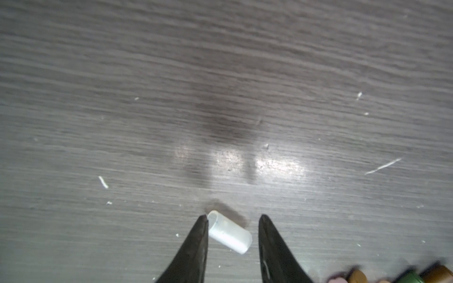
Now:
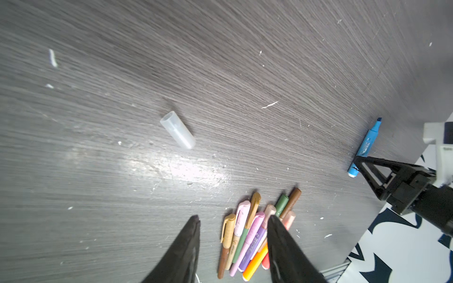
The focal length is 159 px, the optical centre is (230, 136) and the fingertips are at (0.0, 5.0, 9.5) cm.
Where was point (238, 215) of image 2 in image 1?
out of view
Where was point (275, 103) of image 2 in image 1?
[394, 162]
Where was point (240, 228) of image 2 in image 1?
out of view
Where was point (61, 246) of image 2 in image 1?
out of view
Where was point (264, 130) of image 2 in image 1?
[372, 201]
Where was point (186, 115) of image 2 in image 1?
[240, 203]
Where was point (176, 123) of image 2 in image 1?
[222, 224]
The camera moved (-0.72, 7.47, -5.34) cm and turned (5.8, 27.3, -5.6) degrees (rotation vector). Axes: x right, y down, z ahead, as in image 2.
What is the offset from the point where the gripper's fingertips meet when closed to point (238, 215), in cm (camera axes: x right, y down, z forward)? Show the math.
Same point in image 1: out of view, so can't triangulate
Depth ≈ 23.4 cm
Right of the camera ≈ 1.1 cm
Down from the camera ≈ 11.0 cm
From the fingertips = (right, down, depth) − fingertips = (1.1, 11.0, 23.4) − (0.0, 5.0, 9.5) = (1.1, 6.0, 13.9) cm
Would closing now pinch that exact spot? no
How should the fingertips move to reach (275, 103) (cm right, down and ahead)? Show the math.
Same point in image 1: (394, 162)
Lens distortion: small
Without the rotation = (394, 162) rotated by (-5.8, -27.3, 5.6) degrees = (282, 179)
Disparity in y = 179 − 103 = 76 px
Pixels from centre = 179 − 136 = 43 px
Depth = (focal length × move down − pixels from centre × move ahead) / disparity = (159 × 7.47 − 43 × (-5.34)) / 76 = (1187.73 − (-229.62)) / 76 = 1417.35 / 76 = 18.6 cm
Right of the camera ≈ 5.3 cm
Down from the camera ≈ -3.6 cm
From the fingertips = (right, down, depth) − fingertips = (5.3, -3.6, 18.6) − (0.0, 5.0, 9.5) = (5.3, -8.6, 9.1) cm
Would closing now pinch that exact spot? no
